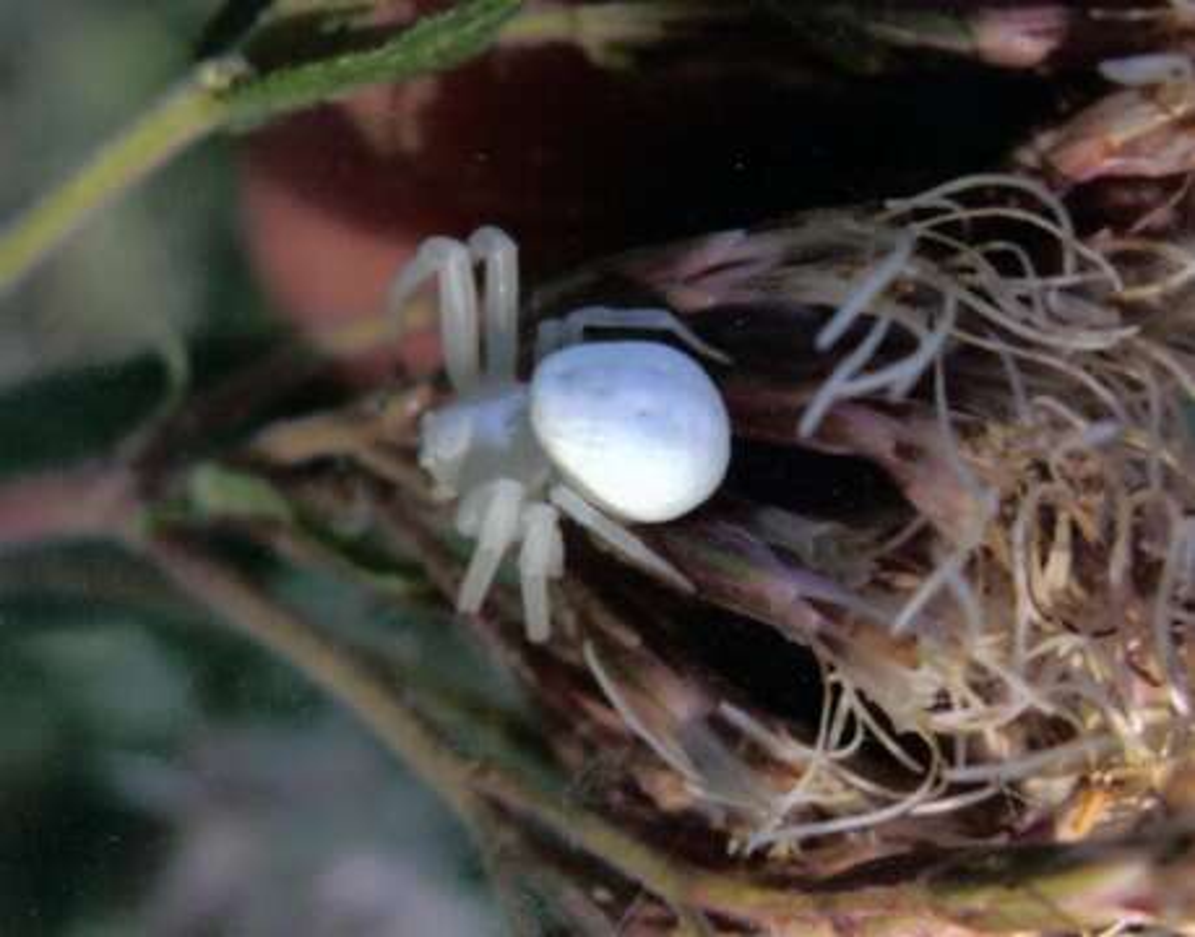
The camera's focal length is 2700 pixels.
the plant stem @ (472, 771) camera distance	3.5 in
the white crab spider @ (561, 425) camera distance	3.4 in
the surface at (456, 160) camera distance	3.8 in
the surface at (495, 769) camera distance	3.5 in
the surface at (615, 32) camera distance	3.7 in
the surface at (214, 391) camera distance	3.9 in
